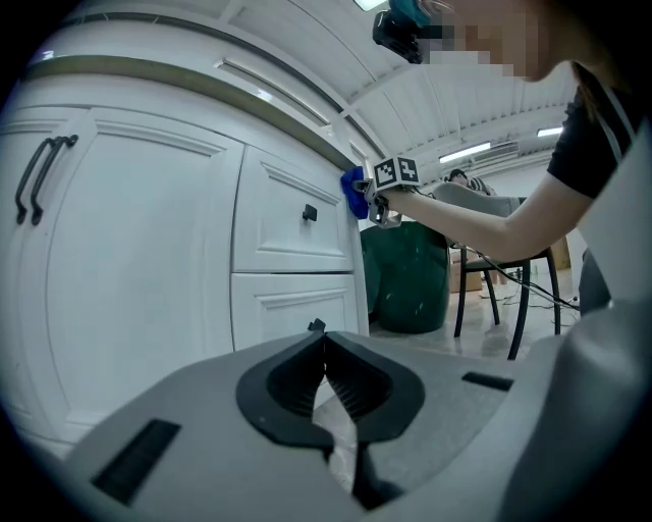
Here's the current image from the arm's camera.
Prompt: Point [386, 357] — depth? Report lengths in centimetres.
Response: about 6.9 cm

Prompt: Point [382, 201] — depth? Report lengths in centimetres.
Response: about 33.7 cm

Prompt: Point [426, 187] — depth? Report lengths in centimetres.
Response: about 370.1 cm

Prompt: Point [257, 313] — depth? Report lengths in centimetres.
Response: about 20.0 cm

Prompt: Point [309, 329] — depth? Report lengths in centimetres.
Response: about 26.4 cm

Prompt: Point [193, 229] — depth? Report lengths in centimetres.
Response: about 15.6 cm

